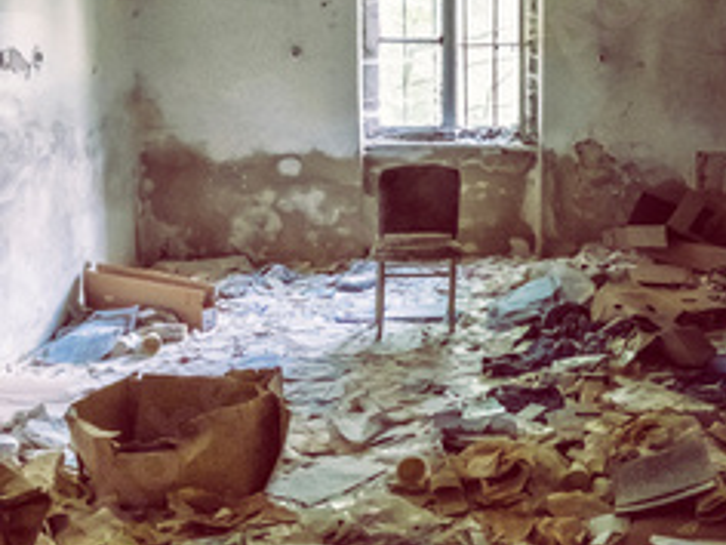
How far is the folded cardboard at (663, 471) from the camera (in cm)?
321.9
